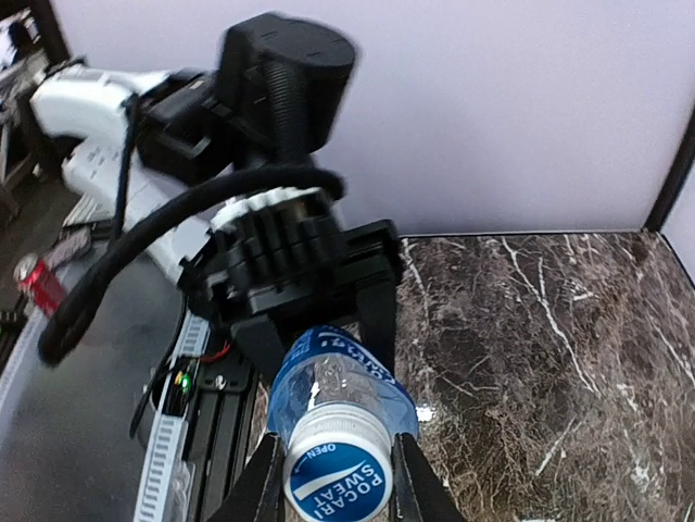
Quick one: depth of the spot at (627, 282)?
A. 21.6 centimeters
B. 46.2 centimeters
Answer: B
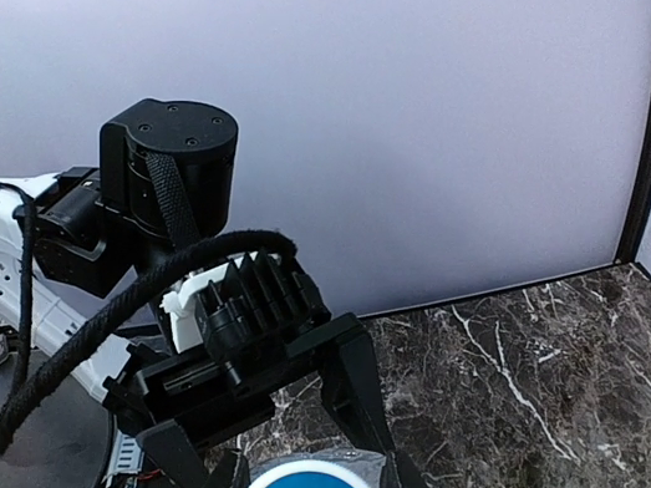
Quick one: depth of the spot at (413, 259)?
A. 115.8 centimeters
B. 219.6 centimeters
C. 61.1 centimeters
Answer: C
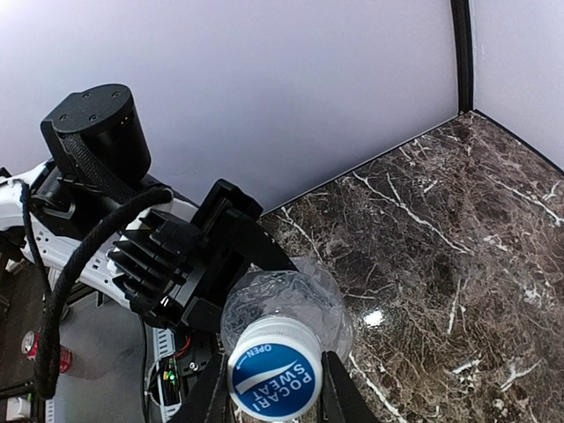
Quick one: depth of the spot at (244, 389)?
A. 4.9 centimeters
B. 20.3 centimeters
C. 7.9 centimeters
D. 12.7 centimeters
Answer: C
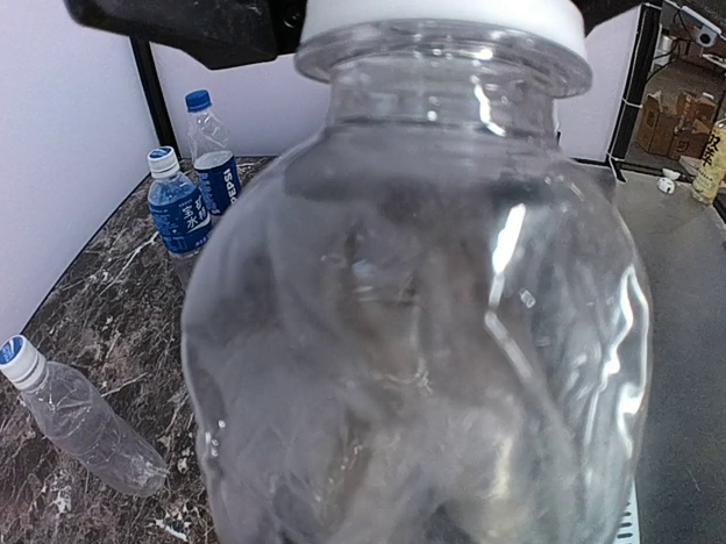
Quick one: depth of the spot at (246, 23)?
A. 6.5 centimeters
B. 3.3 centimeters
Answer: A
